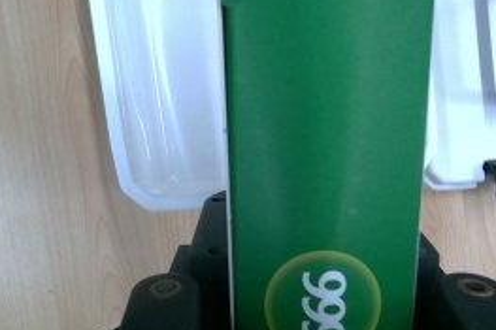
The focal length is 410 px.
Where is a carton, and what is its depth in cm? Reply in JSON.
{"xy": [327, 117], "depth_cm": 6.1}
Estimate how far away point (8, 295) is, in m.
0.324
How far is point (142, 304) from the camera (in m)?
0.069
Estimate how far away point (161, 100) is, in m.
0.330
